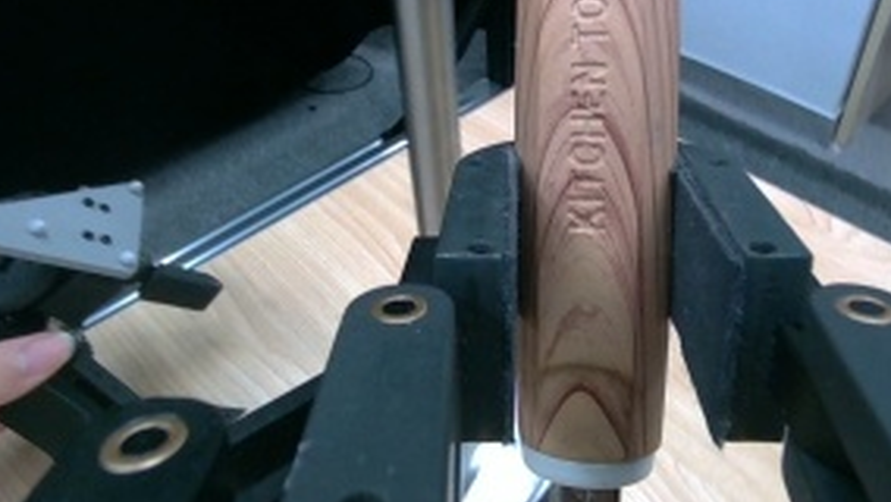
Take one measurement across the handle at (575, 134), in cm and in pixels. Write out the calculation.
Actual span ≈ 2.3 cm
Edges: (516, 134), (676, 134)
Span in the image = 676 − 516 = 160 px
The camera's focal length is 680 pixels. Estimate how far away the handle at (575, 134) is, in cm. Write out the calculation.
Distance from the camera = focal length × actual span ÷ span in the image = 680 × 2.3 ÷ 160 = 9.8 cm
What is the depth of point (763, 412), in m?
0.079
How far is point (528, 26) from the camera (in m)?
0.096
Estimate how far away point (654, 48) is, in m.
0.093
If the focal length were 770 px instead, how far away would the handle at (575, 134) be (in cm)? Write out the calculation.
Distance from the camera = focal length × actual span ÷ span in the image = 770 × 2.3 ÷ 160 = 11.1 cm
